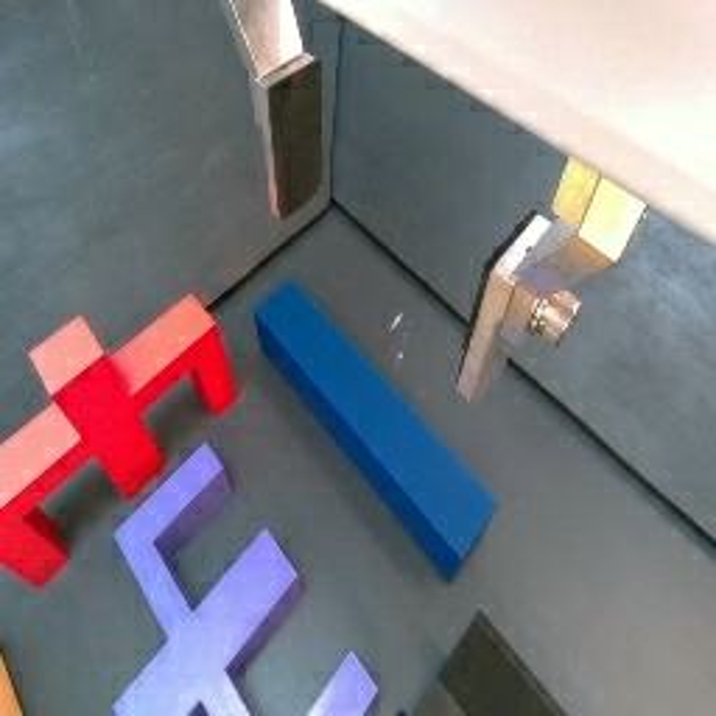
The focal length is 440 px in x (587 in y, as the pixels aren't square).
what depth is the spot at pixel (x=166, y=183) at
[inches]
Approximately 13.9 inches.
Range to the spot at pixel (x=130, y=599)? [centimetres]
The camera is 27.4 centimetres from the spot at pixel (x=130, y=599).
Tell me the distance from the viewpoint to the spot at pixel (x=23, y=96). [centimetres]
The spot at pixel (x=23, y=96) sits about 29.7 centimetres away.
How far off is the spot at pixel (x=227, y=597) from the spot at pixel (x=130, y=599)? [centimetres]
Close to 7.6 centimetres.
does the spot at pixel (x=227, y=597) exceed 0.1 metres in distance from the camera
yes
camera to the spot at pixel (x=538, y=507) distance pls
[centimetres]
30.2 centimetres, roughly.
